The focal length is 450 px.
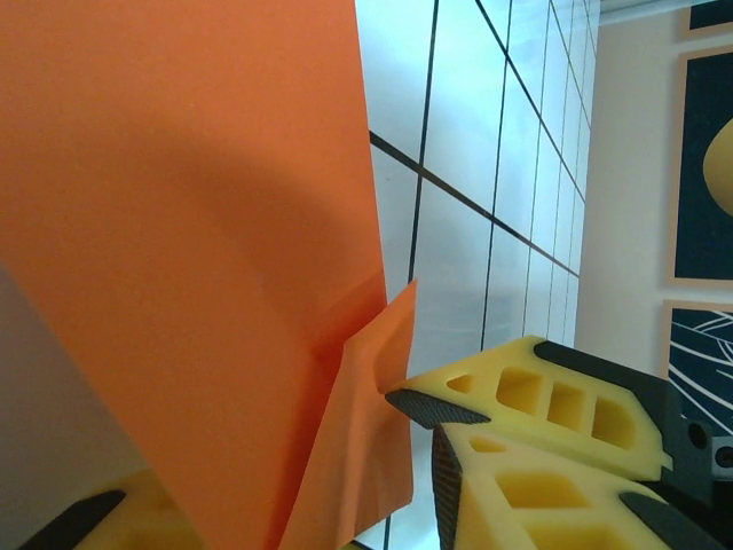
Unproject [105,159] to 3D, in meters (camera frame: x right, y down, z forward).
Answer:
(-0.044, -0.020, 0.077)

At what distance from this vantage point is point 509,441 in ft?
0.262

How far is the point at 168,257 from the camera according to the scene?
0.088m

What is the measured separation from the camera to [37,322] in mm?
72

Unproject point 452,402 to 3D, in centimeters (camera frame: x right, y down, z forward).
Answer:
(2.2, 3.1, 11.1)

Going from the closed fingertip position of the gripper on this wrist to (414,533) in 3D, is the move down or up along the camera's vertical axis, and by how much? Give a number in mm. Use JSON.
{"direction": "down", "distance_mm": 78}

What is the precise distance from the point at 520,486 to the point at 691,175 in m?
0.708

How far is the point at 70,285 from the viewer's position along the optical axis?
0.072 metres

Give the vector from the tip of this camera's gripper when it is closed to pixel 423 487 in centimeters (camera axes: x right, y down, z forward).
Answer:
(2.5, 6.1, 11.0)

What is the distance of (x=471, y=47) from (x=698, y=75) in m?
0.598

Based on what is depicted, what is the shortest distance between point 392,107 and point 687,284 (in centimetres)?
61.8

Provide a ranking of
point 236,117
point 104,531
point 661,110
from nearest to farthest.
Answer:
point 104,531 < point 236,117 < point 661,110

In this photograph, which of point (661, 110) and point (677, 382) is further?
point (661, 110)

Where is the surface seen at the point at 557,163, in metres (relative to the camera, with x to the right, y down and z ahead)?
(0.181, -0.107, 0.423)

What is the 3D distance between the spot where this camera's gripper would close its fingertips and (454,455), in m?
0.021

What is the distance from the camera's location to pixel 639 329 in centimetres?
62.3

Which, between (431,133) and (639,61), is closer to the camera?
(431,133)

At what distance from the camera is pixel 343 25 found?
0.132m

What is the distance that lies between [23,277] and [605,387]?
0.417 ft

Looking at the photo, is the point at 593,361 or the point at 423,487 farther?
the point at 423,487

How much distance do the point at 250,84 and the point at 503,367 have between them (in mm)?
93

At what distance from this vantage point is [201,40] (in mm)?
92

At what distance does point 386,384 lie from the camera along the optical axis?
12.6 centimetres

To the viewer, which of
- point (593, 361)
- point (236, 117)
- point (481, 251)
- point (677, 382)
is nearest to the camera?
point (236, 117)

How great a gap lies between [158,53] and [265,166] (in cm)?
3.2

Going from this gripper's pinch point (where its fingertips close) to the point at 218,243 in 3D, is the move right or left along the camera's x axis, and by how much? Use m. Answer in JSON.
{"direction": "left", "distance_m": 0.033}

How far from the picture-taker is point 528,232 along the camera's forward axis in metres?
0.344
